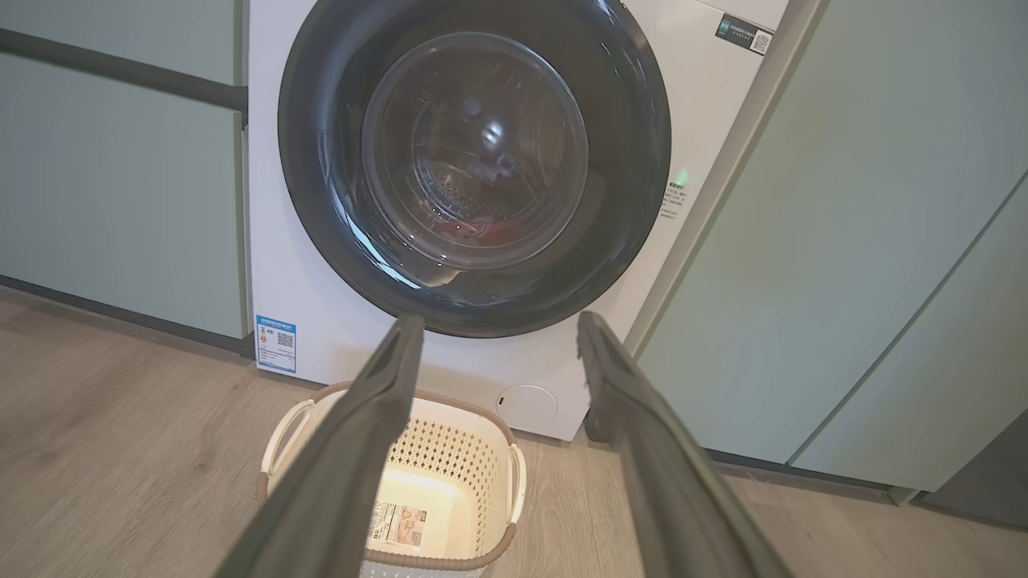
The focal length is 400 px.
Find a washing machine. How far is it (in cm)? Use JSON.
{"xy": [487, 135], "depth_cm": 51.2}
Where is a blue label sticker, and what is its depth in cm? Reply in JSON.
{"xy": [276, 331], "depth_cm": 65.8}
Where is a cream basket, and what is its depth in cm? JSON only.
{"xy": [454, 462], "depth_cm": 62.0}
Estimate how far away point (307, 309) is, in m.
0.631
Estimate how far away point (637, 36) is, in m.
0.416
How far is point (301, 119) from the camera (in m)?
0.471
